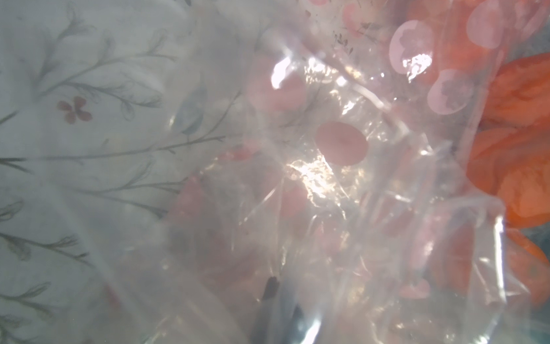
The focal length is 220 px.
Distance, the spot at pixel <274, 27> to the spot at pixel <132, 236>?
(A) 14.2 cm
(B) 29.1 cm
(A) 14.2 cm
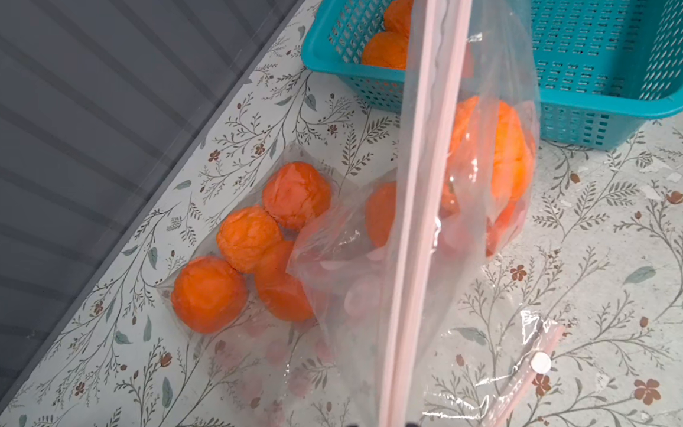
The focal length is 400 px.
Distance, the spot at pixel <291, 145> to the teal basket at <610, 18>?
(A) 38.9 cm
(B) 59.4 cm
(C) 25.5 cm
(A) 38.9 cm
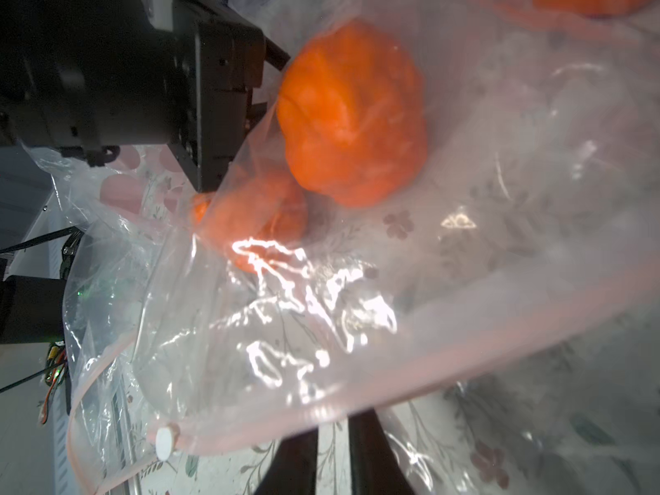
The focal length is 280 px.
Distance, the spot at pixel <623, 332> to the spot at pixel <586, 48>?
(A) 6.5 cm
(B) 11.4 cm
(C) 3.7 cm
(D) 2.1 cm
(B) 11.4 cm
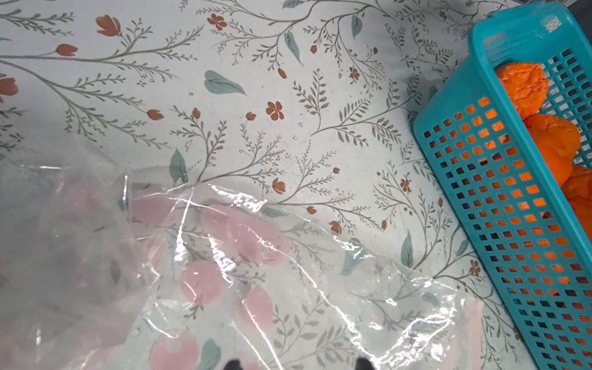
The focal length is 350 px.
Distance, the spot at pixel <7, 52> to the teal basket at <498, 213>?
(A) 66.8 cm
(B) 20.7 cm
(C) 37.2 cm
(C) 37.2 cm
